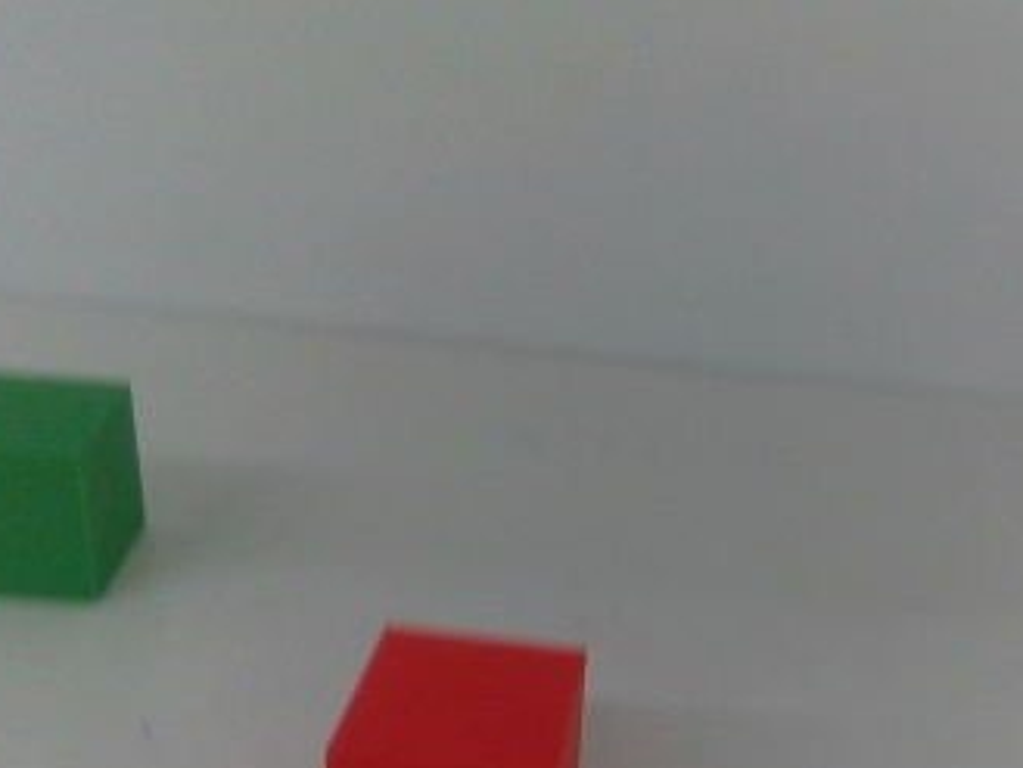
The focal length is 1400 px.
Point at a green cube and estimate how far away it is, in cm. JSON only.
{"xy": [23, 480], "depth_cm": 41.5}
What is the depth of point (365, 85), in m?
0.59
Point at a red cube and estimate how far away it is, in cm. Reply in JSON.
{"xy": [458, 735], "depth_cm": 31.5}
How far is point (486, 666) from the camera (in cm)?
34.0
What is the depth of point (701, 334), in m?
0.64
